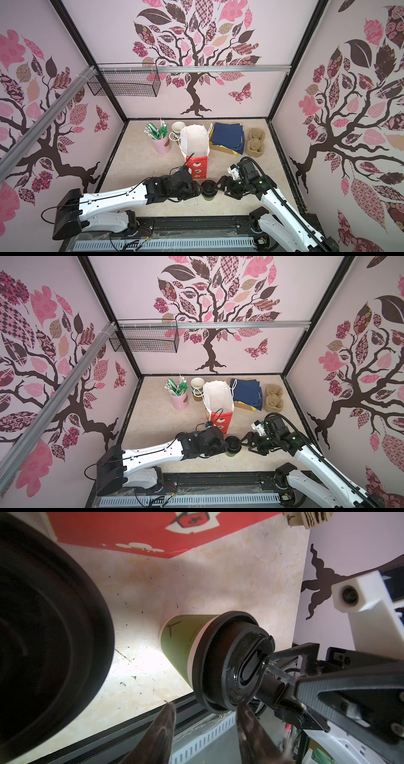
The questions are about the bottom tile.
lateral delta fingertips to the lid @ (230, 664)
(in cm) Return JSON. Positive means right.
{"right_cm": 2.0}
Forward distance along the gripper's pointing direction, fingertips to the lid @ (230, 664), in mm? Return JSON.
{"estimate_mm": 22}
